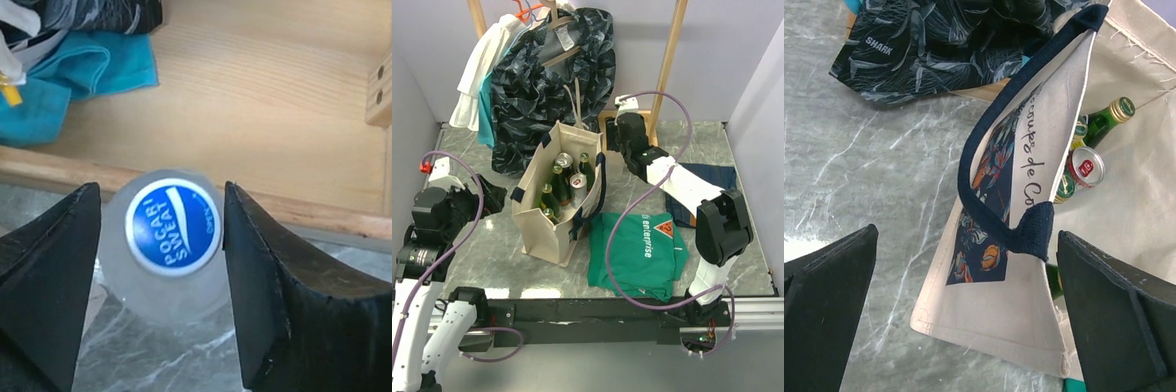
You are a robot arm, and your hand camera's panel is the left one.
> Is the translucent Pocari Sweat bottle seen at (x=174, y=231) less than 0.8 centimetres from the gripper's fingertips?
Nope.
